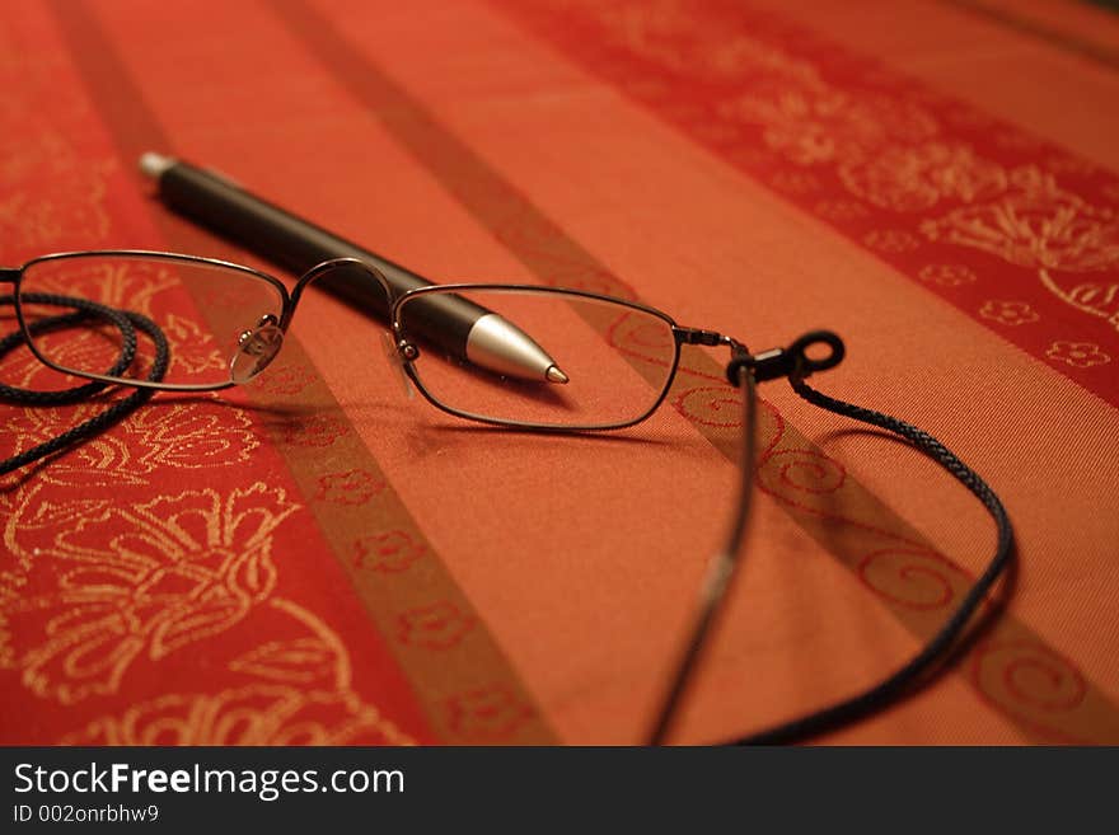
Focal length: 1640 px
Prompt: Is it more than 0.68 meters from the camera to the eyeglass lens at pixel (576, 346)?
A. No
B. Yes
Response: A. No

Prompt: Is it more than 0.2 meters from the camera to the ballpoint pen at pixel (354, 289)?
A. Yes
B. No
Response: A. Yes

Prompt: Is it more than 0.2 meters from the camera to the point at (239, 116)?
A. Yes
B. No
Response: A. Yes

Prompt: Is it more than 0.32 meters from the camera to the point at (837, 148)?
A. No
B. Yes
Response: B. Yes

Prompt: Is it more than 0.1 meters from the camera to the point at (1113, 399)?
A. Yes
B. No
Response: A. Yes

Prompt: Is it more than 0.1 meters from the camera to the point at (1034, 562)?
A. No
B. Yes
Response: B. Yes

